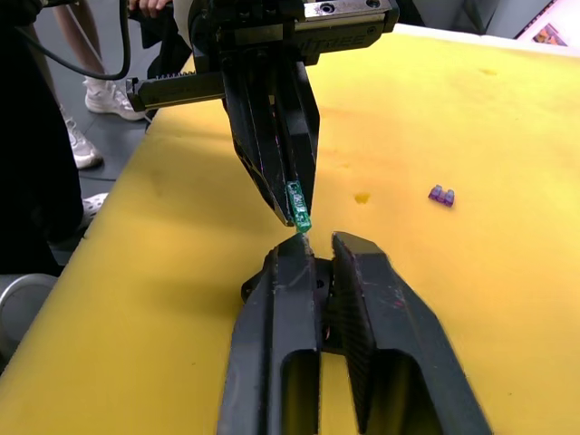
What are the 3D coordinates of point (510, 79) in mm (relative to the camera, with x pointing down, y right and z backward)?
(-171, 272, -438)

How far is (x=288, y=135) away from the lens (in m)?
0.136

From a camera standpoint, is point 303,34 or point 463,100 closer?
point 303,34

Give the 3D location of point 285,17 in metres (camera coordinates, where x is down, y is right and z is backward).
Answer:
(-0.077, -0.003, -0.136)

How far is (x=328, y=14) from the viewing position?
0.142 m

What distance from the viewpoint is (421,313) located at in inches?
2.64

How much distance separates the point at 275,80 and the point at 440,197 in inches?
7.21

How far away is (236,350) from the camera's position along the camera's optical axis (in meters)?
0.061

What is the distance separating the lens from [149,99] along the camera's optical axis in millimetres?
163

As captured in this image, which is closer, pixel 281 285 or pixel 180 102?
pixel 281 285

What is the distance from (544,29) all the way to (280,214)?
1.173 m

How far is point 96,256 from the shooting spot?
8.69 inches

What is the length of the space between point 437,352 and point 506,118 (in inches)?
15.47

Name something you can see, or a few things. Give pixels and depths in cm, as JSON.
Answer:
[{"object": "purple fuse", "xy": [440, 194], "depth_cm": 28.0}]

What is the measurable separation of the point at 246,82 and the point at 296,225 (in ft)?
0.219

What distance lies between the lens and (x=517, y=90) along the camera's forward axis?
1.382 feet

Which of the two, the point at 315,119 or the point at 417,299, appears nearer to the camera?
the point at 417,299

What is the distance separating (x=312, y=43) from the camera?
0.502 ft
